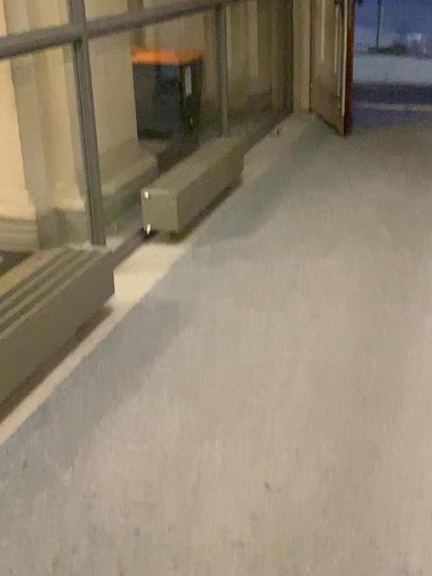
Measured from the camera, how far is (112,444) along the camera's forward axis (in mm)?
2600

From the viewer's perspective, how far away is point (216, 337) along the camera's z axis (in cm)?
326

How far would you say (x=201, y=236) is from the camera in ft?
14.4

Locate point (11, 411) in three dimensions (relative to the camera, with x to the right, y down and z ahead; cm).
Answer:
(-69, 42, 276)

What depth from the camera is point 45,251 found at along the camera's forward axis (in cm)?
422

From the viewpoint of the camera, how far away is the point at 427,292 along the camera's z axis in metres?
3.60

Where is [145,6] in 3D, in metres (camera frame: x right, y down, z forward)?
(-0.43, -1.71, 4.68)

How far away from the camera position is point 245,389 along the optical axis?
2.88 metres

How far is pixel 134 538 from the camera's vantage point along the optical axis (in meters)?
2.20

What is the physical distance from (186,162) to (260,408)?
6.87ft

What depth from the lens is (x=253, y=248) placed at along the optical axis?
420 centimetres

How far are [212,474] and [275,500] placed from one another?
223 mm

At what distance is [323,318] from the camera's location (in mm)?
3390

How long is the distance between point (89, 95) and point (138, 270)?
105 cm

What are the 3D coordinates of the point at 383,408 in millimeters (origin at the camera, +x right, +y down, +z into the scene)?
(576, 411, 2735)
